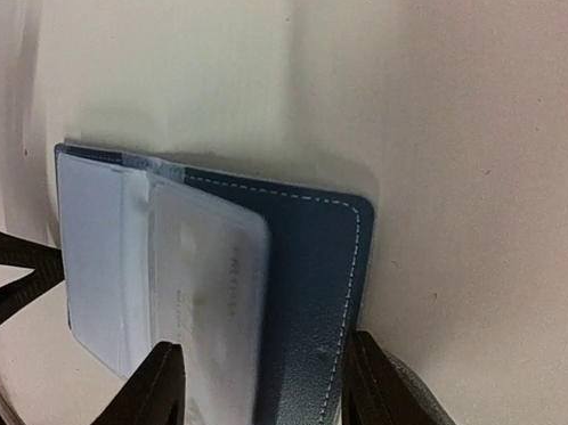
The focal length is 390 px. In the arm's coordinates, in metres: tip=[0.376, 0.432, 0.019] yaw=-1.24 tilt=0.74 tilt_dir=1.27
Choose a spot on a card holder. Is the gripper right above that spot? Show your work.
Card holder: pixel (315, 275)
Going straight down, the gripper lands at: (283, 338)
Gap right in the image ≈ 0.008 m
Gap up in the image ≈ 0.020 m
Image right, in the arm's axes = (cos(yaw), sin(yaw)) = (cos(-1.24), sin(-1.24)) = (0.325, -0.946)
Image up, in the arm's axes = (-sin(yaw), cos(yaw)) = (0.946, 0.325)
Move = gap right × image right + gap up × image up = 0.008 × (0.325, -0.946) + 0.020 × (0.946, 0.325) = (0.022, -0.001) m
New position = tip + move = (0.376, 0.432) + (0.022, -0.001) = (0.398, 0.431) m
Distance to move = √(0.022² + (-0.001)²) = 0.022 m
Lined up (within 0.02 m)? 0.022 ≥ 0.02, so no
